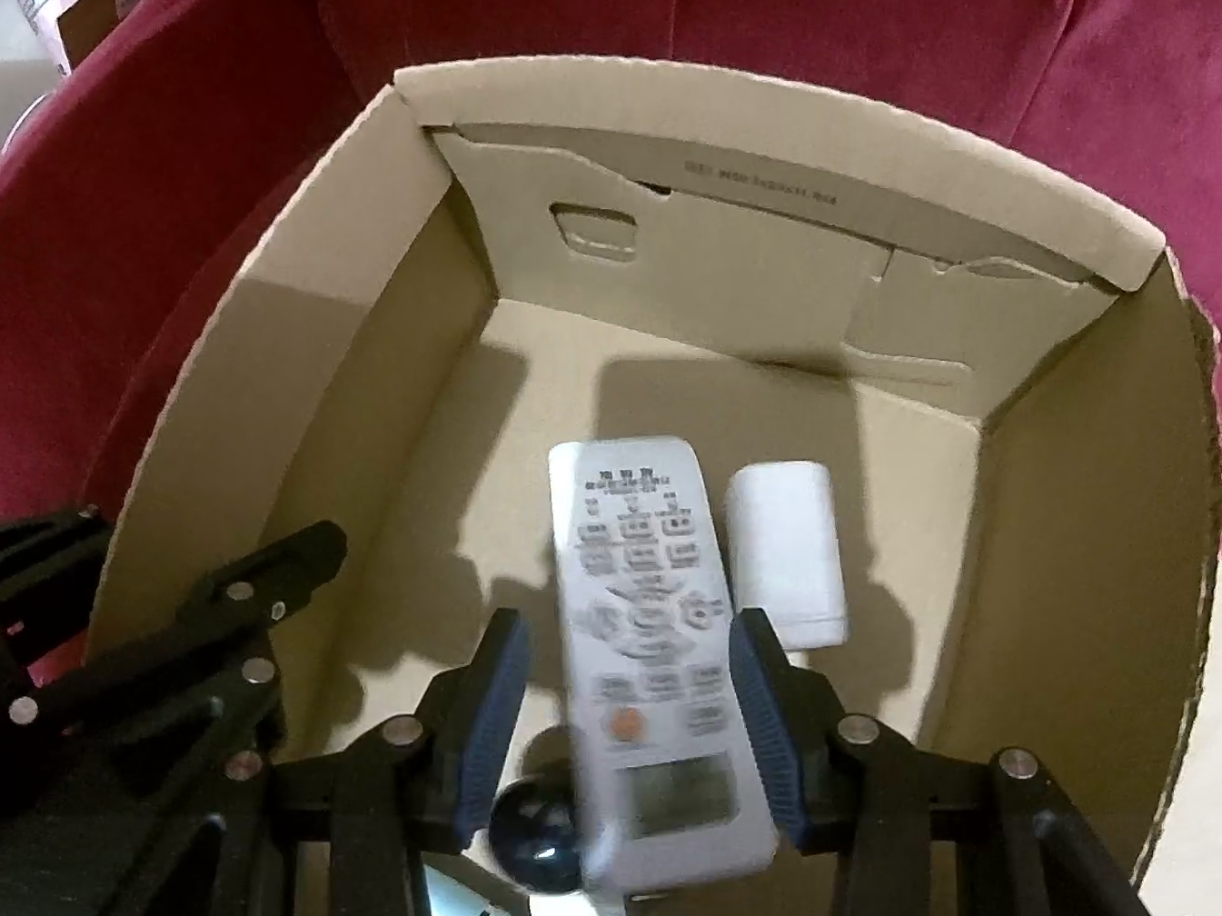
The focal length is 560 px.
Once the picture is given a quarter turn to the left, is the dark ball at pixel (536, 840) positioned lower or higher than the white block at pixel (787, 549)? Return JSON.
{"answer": "lower"}

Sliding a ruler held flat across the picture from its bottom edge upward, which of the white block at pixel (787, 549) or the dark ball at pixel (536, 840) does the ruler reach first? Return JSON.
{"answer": "the dark ball"}

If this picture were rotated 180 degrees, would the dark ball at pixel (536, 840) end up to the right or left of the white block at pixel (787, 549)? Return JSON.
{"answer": "right"}

